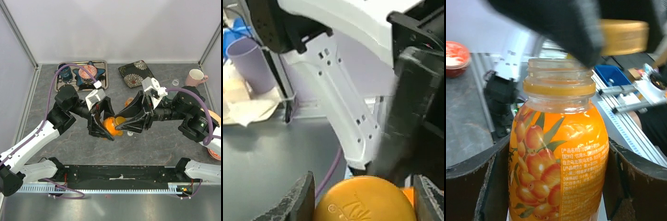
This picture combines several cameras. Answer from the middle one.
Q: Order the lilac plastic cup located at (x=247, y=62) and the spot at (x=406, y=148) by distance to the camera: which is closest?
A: spot at (x=406, y=148)
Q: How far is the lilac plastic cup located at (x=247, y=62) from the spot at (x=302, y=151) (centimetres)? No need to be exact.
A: 26
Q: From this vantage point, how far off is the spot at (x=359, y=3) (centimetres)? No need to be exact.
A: 34
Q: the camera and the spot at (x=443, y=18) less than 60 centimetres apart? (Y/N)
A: Y
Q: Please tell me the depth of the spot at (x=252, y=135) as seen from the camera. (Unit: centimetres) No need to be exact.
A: 89
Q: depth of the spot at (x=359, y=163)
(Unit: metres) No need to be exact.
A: 0.54
